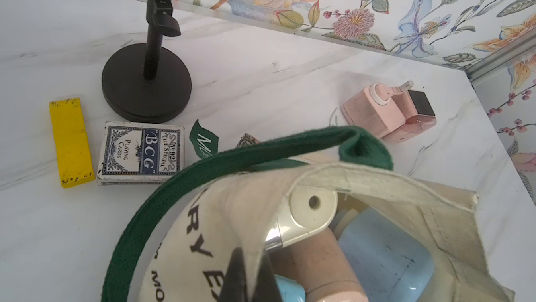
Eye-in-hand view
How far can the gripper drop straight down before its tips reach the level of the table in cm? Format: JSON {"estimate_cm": 22.9}
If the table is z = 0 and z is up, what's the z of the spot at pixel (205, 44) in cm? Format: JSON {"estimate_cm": 0.0}
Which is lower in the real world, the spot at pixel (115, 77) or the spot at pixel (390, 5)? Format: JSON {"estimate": "spot at pixel (115, 77)"}
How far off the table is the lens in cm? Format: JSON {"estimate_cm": 32.9}
